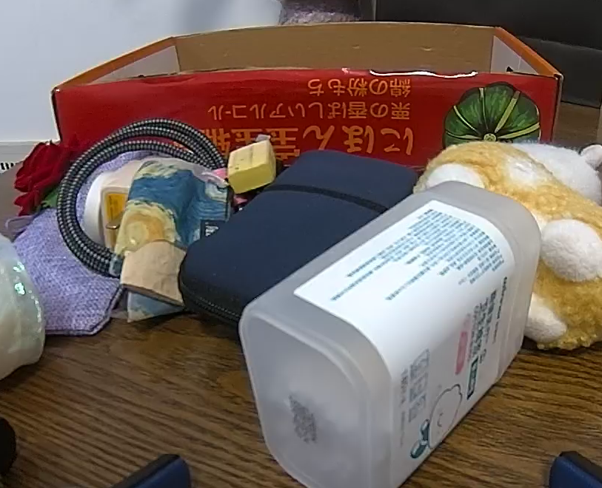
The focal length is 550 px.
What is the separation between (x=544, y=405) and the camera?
16.5 cm

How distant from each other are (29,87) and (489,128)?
1.026 m

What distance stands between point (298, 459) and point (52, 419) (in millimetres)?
99

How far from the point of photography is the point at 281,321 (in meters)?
0.116

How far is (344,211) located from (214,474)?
0.112m

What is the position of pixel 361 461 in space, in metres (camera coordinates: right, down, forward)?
(0.013, 0.050, 0.120)

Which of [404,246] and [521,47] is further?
[521,47]

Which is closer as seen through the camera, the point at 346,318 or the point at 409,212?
the point at 346,318

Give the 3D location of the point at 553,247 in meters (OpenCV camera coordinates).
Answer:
(0.083, -0.001, 0.170)

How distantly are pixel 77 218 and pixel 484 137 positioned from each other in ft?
0.744

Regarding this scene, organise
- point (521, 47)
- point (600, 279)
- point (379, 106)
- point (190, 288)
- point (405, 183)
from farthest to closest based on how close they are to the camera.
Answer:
point (521, 47) > point (379, 106) > point (405, 183) > point (190, 288) > point (600, 279)

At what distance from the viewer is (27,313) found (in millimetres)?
190

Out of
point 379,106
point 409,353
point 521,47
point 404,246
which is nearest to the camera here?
point 409,353

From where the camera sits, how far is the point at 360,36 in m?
0.503

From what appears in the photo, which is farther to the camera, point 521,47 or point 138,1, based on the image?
point 138,1

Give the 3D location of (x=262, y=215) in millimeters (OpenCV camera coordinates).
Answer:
(-15, -11, 217)

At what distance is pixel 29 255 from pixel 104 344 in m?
0.095

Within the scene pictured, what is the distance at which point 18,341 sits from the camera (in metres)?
0.187

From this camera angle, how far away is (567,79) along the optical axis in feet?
1.647

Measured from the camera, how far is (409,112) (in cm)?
30.8

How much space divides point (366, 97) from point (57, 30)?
34.03 inches

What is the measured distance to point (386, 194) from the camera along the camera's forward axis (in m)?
0.235

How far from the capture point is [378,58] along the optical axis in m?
0.509
